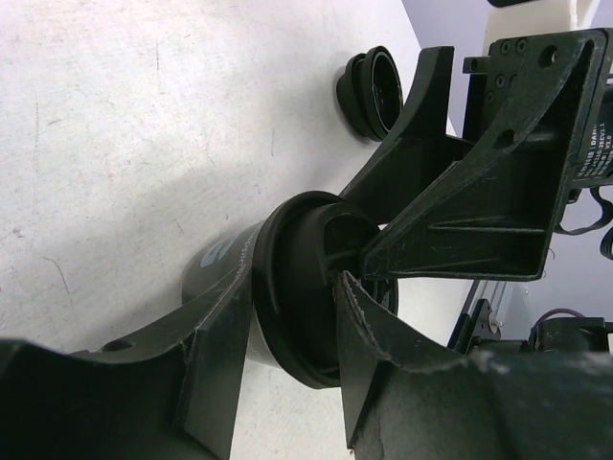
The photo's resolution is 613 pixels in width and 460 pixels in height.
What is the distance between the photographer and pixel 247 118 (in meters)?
0.28

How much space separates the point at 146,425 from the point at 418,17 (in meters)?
0.68

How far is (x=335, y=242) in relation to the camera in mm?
169

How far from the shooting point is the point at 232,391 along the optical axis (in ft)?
0.37

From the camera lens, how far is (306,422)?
0.899 ft

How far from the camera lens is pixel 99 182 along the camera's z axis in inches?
7.82

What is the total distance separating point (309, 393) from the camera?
0.920 ft

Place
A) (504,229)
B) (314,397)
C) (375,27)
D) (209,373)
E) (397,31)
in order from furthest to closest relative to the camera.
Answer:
(397,31), (375,27), (314,397), (504,229), (209,373)

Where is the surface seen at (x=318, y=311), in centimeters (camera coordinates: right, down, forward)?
(0.5, 2.9, 14.2)

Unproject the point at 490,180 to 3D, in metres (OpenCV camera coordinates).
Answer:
(0.079, -0.023, 0.159)

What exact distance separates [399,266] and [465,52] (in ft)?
1.79

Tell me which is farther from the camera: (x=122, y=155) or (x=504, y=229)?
(x=122, y=155)

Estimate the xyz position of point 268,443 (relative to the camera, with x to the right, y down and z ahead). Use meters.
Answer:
(-0.024, 0.139, 0.248)

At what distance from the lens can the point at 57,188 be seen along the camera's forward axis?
184 mm

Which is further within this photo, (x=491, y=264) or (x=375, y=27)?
(x=375, y=27)

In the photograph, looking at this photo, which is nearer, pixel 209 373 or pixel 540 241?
pixel 209 373

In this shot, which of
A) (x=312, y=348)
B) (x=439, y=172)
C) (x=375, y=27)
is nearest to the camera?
(x=312, y=348)

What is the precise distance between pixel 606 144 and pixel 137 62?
25.5 centimetres

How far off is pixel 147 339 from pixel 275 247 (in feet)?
0.26

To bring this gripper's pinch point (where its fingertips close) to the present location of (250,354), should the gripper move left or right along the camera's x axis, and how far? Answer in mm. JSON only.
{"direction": "left", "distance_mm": 20}

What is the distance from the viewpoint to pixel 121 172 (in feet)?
0.68

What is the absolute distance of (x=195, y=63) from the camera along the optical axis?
10.04 inches

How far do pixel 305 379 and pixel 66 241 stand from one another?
0.439 ft

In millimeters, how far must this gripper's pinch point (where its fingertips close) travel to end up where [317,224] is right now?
24

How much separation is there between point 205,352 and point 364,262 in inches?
3.93

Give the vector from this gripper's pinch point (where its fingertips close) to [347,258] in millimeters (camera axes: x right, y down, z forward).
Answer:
(25, -6, 23)

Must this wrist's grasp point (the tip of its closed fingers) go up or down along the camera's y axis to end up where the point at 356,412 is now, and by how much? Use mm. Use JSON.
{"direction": "down", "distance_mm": 21}
